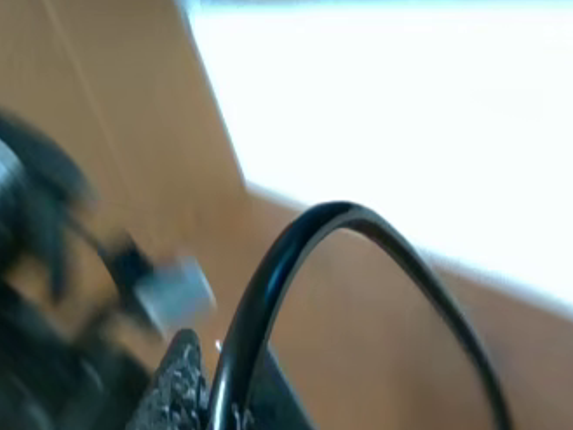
Input: Please tell me whether pixel (21, 349) or pixel (368, 67) is farther from the camera.
Output: Pixel (368, 67) is deeper.
Input: How much further from the lens than pixel (350, 340) is pixel (138, 107)?
Output: By about 187 mm.
Input: Pixel (21, 349) is how far from pixel (350, 340)?
Output: Roughly 573 mm in a straight line.
Input: Find the real distance, not the image one, between pixel (138, 107) and pixel (368, 67).
Output: roughly 418 mm
Input: Is pixel (162, 227) more in the foreground than pixel (474, 429)?
Output: nope
